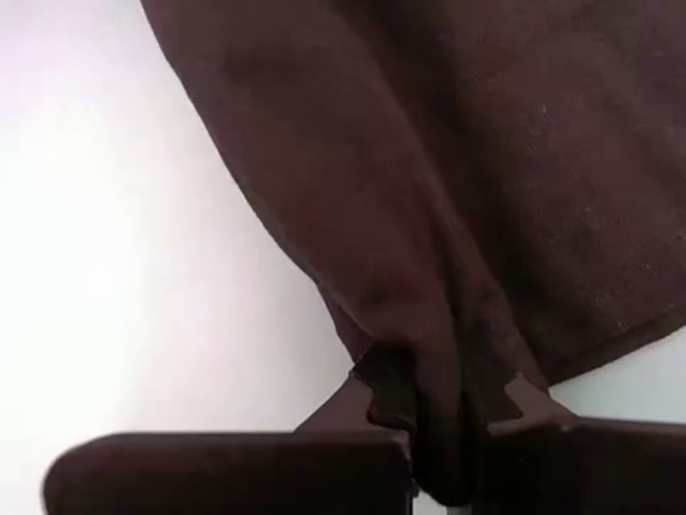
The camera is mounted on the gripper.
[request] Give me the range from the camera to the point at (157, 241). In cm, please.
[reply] roughly 13.8 cm
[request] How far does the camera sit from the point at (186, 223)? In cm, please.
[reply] roughly 13.5 cm
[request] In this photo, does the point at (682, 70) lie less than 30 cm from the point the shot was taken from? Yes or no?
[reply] yes
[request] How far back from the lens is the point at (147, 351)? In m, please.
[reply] roughly 0.138 m
